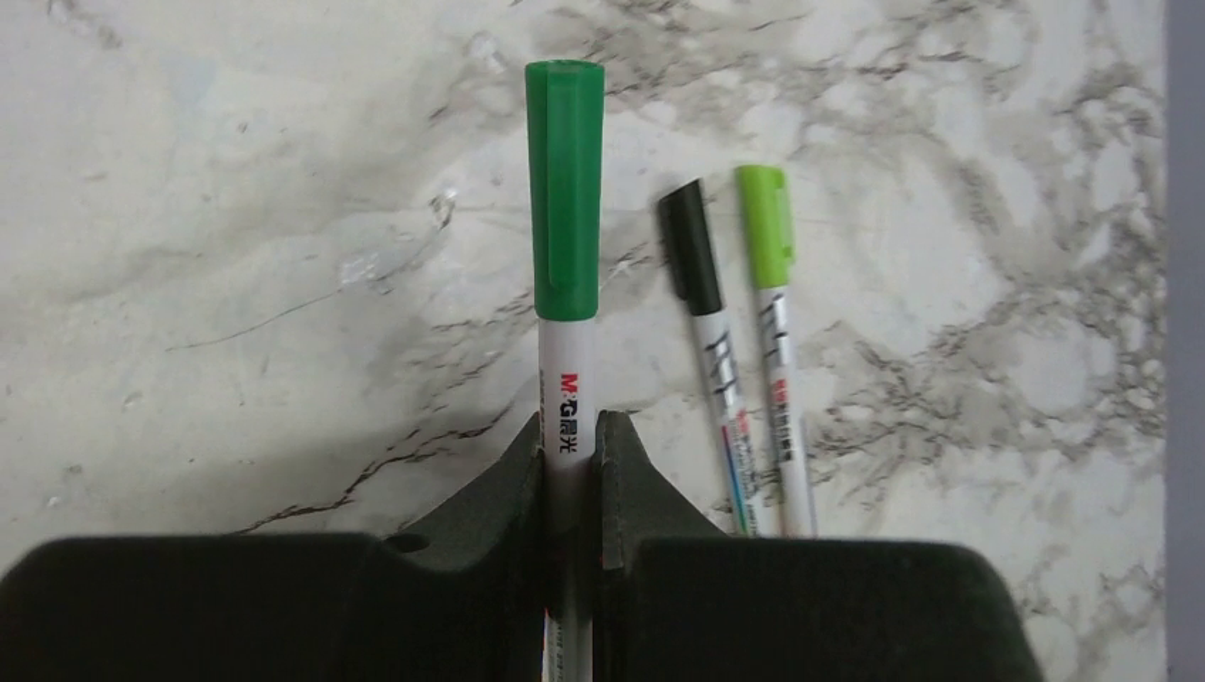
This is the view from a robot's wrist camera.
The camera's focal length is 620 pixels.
(1) The green cap at x=563, y=81 width?
Solution: I'd say 11 mm.
(2) Which one is farther, camera-wise: the green cap at x=563, y=81 or the white pen at x=759, y=178?
Solution: The white pen sits farther back.
(3) How far does the green cap at x=563, y=81 extend at its longest?
Solution: 40 mm, roughly.
(4) Measure the green cap at x=563, y=81 to the white pen at x=759, y=178, straight line.
Solution: It's about 129 mm.
